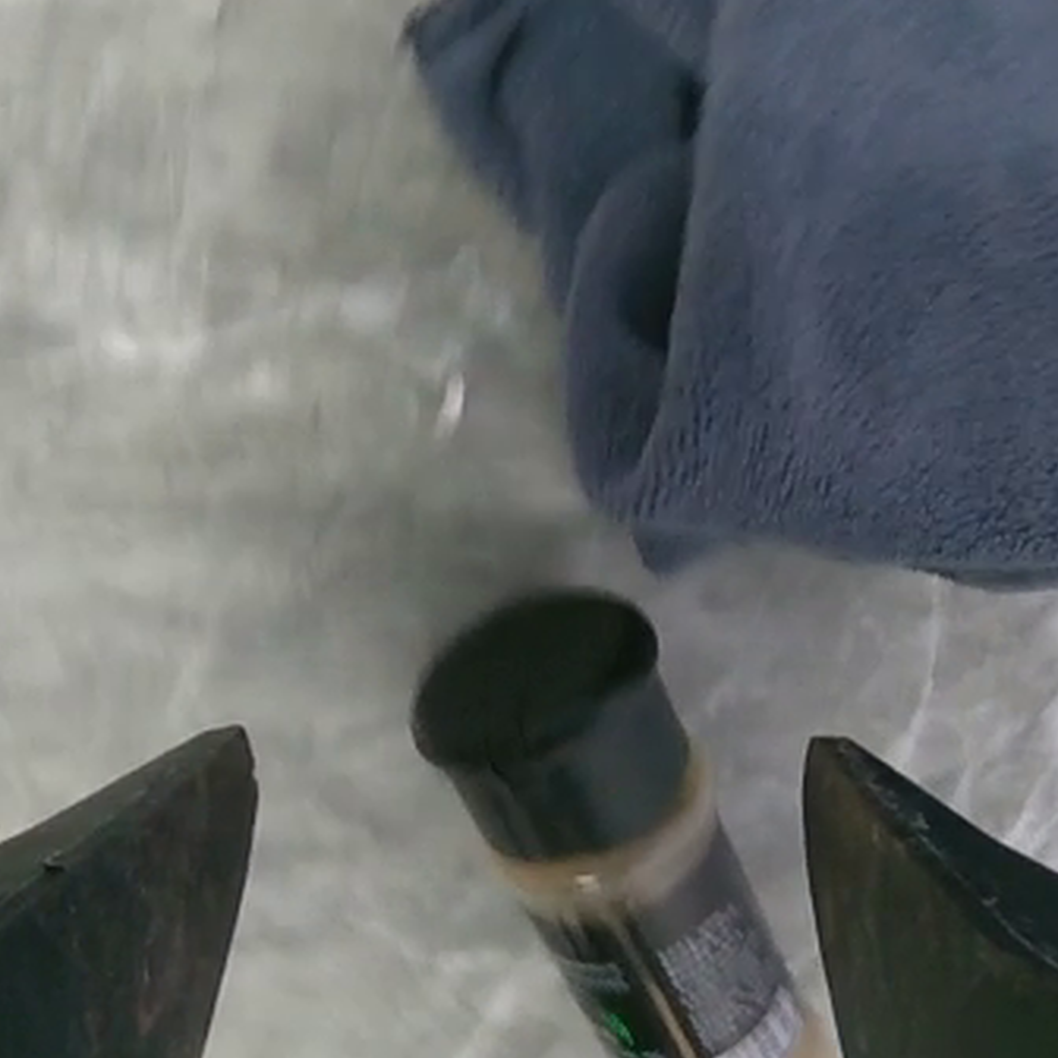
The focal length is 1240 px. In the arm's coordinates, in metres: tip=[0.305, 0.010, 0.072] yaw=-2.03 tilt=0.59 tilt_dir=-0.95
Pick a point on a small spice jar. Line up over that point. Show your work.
Small spice jar: pixel (546, 713)
Spot straight below the gripper: (422, 588)
Offset right in the picture ≈ 0.012 m
Offset up in the picture ≈ -0.009 m
Picture right, in the arm's axes = (cos(yaw), sin(yaw)) = (cos(-2.03), sin(-2.03)) = (-0.443, -0.896)
Picture up, in the arm's axes = (-sin(yaw), cos(yaw)) = (0.896, -0.443)
Move = offset right × picture right + offset up × picture up = 0.012 × (-0.443, -0.896) + (-0.009) × (0.896, -0.443) = (-0.013, -0.007) m
Target = tip + move = (0.305, 0.010) + (-0.013, -0.007) = (0.292, 0.003) m
Distance to move = √((-0.013)² + (-0.007)²) = 0.015 m
Lined up before moving (within 0.02 m)? 0.015 < 0.02, so yes
